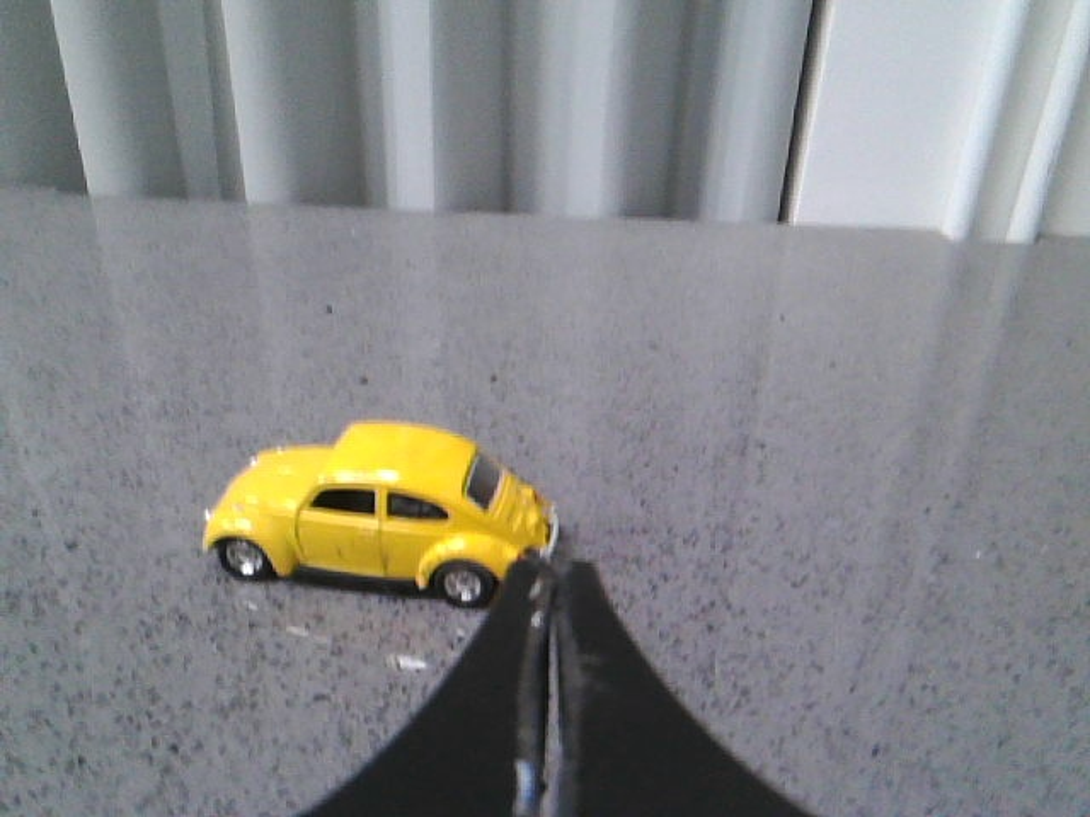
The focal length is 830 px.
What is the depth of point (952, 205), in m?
0.63
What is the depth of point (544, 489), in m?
0.31
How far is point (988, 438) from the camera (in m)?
0.36
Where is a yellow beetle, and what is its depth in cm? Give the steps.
Location: (402, 501)
Endpoints: (227, 488), (558, 530)
Apparent size = sqrt((558 - 227)^2 + (530 - 488)^2) = 334 px
True size ≈ 10.6 cm
Distance = focal length * true size / apparent size = 830 * 10.6 / 334 = 26.3 cm
